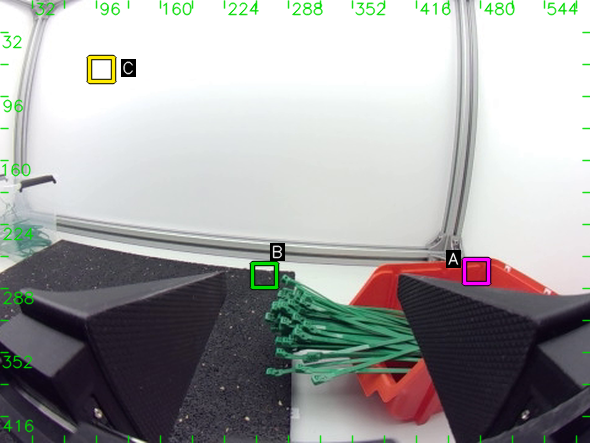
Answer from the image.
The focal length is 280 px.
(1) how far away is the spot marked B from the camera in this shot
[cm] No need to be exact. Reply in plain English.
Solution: The camera is 51 cm from the spot marked B.
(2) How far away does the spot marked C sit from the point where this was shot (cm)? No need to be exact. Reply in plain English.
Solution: 55 cm or so.
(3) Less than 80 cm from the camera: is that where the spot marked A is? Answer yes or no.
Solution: Yes.
